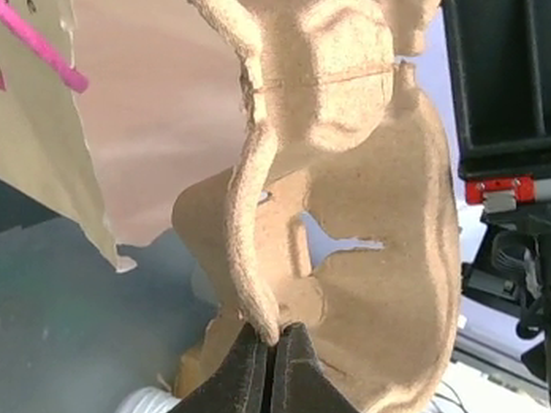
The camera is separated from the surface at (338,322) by 167 mm.
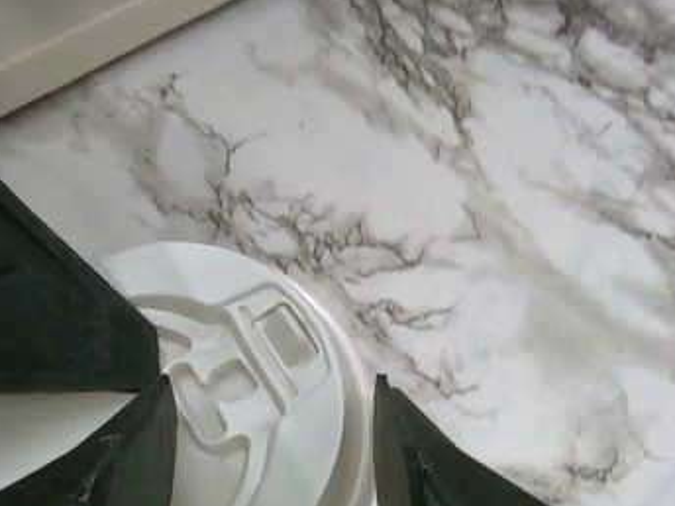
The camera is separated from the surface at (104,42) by 345 mm.
